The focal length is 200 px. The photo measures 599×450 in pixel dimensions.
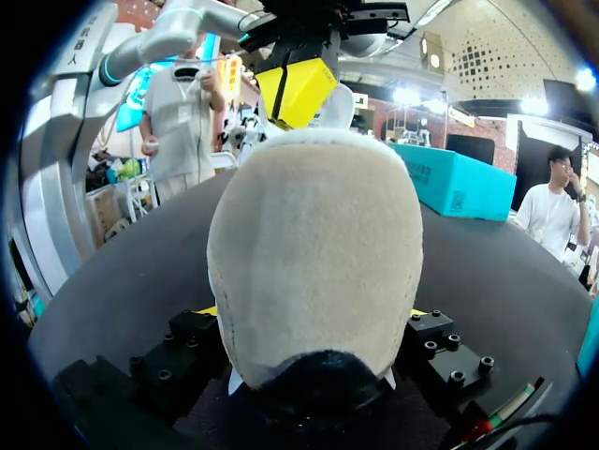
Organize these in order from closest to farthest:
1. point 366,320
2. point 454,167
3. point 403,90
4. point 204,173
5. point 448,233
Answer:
point 366,320 → point 448,233 → point 454,167 → point 204,173 → point 403,90

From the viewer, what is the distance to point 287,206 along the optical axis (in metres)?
0.05

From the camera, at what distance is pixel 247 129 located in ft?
8.80

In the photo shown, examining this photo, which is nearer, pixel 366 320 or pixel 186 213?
pixel 366 320

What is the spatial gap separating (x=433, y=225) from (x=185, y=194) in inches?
23.02

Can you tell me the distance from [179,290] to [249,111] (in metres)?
5.99

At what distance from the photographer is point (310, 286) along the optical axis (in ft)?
0.16

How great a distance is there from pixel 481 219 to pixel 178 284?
599 mm

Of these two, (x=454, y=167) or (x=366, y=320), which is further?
(x=454, y=167)

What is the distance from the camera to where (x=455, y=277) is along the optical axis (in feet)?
0.58

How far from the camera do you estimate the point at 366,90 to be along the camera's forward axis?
5.29m

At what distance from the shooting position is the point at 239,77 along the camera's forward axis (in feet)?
12.98

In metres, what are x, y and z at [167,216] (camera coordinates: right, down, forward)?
(-0.283, -0.028, 0.307)

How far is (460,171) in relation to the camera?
0.31 metres

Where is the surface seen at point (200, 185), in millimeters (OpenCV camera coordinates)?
(-351, -143, 537)

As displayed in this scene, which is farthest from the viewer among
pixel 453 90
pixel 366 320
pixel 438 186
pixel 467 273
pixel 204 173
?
pixel 453 90

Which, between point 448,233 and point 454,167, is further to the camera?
point 454,167

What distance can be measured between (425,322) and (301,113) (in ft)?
0.38

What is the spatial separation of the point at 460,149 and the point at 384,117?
2.71 meters

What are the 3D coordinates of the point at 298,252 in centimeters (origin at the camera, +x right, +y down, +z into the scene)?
(-0.4, 0.6, 5.0)

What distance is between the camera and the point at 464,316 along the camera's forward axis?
0.414 ft

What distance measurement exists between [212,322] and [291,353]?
0.142ft

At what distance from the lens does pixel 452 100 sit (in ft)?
12.62
